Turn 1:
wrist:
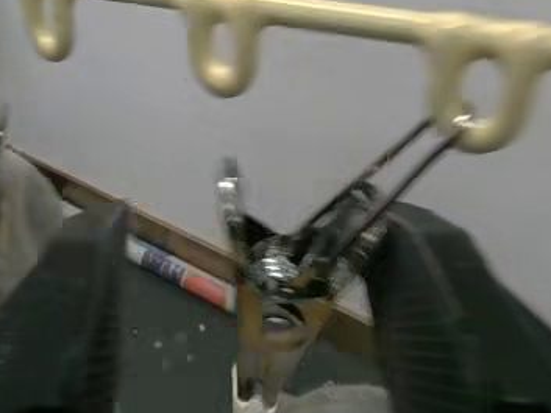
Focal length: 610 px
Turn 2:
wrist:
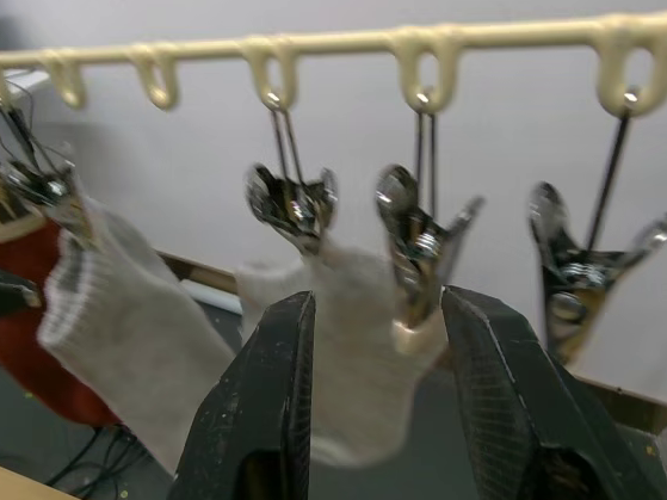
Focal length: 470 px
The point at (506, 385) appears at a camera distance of 2.7 in.
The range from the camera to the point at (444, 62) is 7.6 in.
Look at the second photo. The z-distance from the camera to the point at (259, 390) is 2.7 in.
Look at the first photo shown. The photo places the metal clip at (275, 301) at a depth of 3.9 in.
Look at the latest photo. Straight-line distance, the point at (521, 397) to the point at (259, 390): 1.5 in.
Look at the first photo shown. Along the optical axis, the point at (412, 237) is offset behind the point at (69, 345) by 0.9 in.
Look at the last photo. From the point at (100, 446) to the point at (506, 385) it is 43.9 in.
